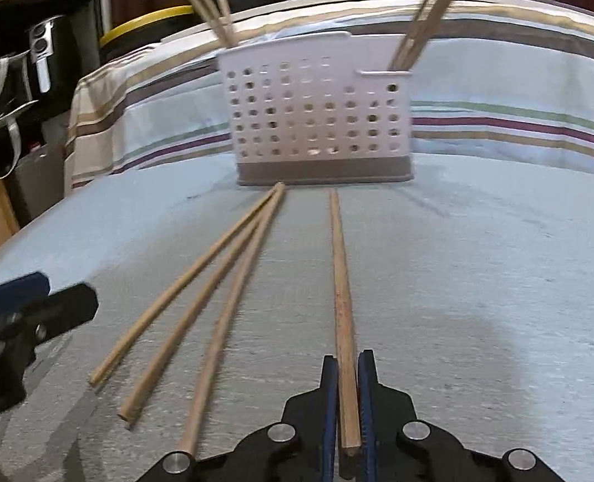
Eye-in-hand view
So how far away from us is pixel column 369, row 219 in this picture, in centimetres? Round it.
Roughly 25 cm.
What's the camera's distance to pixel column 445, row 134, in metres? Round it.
Roughly 0.45 m.
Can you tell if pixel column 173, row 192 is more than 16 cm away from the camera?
Yep.
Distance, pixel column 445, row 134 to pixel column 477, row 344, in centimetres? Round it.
Roughly 40 cm.
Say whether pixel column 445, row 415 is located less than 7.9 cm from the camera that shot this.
Nope.
